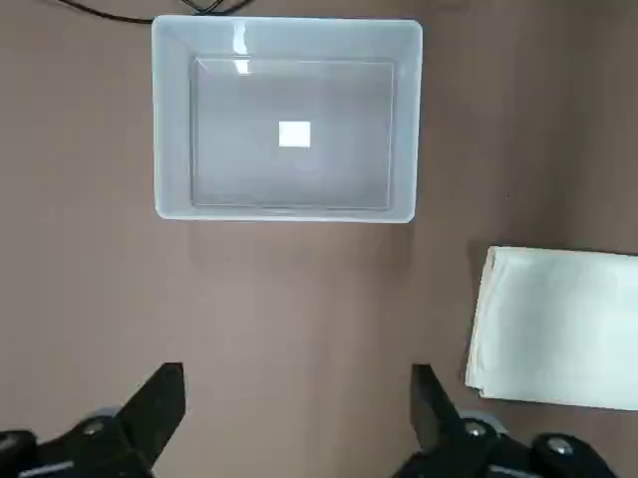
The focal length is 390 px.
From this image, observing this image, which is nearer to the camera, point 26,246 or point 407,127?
point 407,127

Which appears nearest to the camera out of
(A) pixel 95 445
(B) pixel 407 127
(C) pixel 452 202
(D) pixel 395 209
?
(A) pixel 95 445

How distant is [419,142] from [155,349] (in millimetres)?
512

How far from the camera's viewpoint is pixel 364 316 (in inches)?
23.45

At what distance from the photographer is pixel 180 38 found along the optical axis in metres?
0.506

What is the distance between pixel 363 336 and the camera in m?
0.599

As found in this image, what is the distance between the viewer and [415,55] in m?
0.468

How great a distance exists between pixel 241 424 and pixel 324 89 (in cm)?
53.4

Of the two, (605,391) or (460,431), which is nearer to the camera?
(460,431)

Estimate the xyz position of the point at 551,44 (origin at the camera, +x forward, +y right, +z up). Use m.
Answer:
(0.550, 0.332, 0.288)

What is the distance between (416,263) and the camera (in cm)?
58.7

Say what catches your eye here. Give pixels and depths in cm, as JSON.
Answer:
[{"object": "box", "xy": [287, 119], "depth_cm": 56.5}]

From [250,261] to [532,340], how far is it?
0.446 metres

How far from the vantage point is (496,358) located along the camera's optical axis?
0.590 metres

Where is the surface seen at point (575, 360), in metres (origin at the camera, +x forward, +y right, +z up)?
(0.589, 0.392, -0.179)

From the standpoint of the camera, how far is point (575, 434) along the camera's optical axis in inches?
24.18

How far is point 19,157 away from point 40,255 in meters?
0.148

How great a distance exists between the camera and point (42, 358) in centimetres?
60.3
